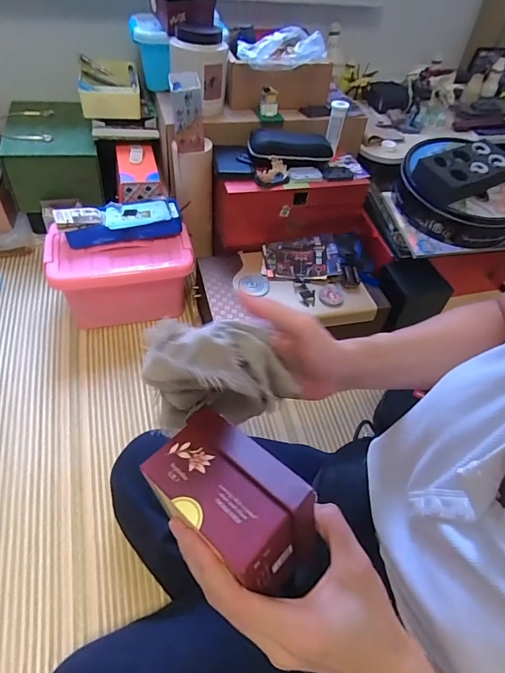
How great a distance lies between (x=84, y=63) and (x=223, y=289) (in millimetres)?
630

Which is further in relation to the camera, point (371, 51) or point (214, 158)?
point (371, 51)

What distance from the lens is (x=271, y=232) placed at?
823 millimetres

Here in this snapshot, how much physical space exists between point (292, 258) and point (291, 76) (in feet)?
1.184

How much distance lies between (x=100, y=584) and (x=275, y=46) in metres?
0.958

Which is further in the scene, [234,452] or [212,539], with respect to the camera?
[234,452]

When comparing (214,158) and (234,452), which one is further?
(214,158)

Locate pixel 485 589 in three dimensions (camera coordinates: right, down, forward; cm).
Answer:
(13.5, 14.7, 23.5)

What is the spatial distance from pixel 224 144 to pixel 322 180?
0.683 feet

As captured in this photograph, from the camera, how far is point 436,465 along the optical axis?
11.76 inches

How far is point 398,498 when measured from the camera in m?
0.348

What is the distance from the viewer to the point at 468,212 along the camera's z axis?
0.725m

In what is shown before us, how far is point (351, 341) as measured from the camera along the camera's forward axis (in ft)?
1.156

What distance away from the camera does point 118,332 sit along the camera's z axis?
0.756 m

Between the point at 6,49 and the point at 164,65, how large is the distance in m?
0.398

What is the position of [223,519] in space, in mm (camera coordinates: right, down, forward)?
(-17, 108, 235)

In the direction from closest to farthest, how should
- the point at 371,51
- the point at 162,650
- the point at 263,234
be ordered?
the point at 162,650 → the point at 263,234 → the point at 371,51

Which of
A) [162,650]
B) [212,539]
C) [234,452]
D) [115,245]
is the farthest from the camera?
[115,245]

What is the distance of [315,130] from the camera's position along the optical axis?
818 millimetres

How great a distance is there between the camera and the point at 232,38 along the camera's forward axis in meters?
0.780

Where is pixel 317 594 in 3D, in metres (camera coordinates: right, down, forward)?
(0.040, 0.158, 0.246)

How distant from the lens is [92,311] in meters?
0.885

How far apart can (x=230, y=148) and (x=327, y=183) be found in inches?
8.12
